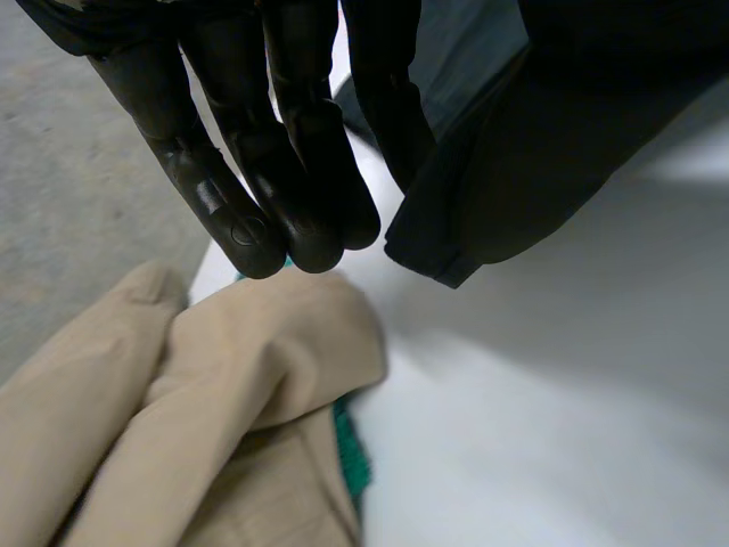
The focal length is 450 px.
### Depth difference? pixel 122,131 vs. the beige garment at 229,411. Measure in inches. A rough figure will do.
11 in

### How far does the camera sit from pixel 80,499 (inches)? A rough figure will do.
7 in

### Tell me how far into the scene pixel 272,430 sits, measured from the camera. Measure in inches. A rough figure will do.
7 in

### is pixel 281,475 closer than 16 in to the camera
yep

### Which is nearer to us in this shot, pixel 161,514 or pixel 264,429?
pixel 161,514

### Looking at this photo, what's the depth of pixel 375,468 (inches)? A rough figure will do.
7 in

### How far is it from pixel 122,131 over to pixel 272,430 (inches)? A rough figure will do.
15 in

### What's the as-the-crow-flies distance from pixel 80,499 to pixel 264,429 (inches)? A rough figure will do.
3 in

